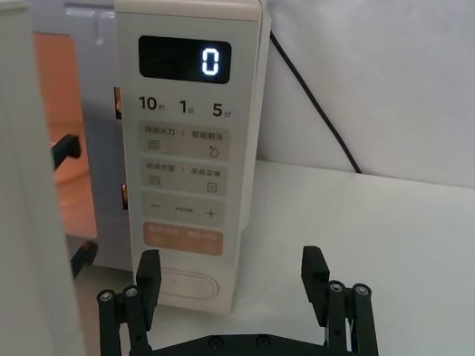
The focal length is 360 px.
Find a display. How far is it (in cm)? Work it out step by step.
Position in the image: (185, 61)
Edge pixels: (139, 56), (230, 63)
Span in the image = sqrt((230 - 139)^2 + (63 - 56)^2) = 91 px
Physical span: about 5.4 cm
Depth = focal length * physical span / span in the image = 360 * 5.4 / 91 = 21.4 cm
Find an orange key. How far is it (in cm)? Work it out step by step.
Position in the image: (183, 239)
Edge pixels: (144, 232), (222, 244)
Span in the image = sqrt((222 - 144)^2 + (244 - 232)^2) = 79 px
Physical span: about 6.0 cm
Depth = focal length * physical span / span in the image = 360 * 6.0 / 79 = 27.3 cm
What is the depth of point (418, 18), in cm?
41.9
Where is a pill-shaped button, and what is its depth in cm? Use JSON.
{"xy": [183, 285], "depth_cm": 29.0}
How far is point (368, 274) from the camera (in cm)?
35.7
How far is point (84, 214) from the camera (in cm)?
28.4
